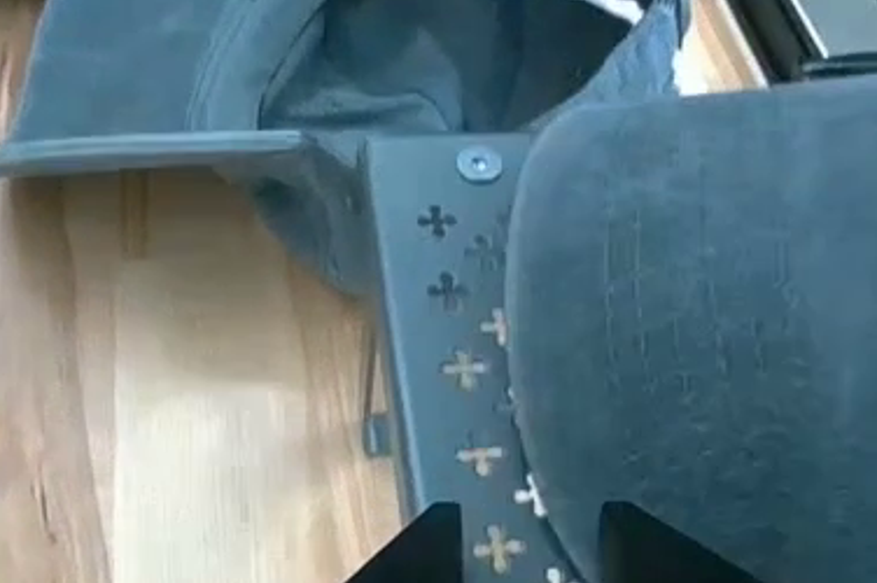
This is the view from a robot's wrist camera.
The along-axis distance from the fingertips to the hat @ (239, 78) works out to 0.242 m.
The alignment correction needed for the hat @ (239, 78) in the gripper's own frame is 0.106 m to the left and 0.072 m up.
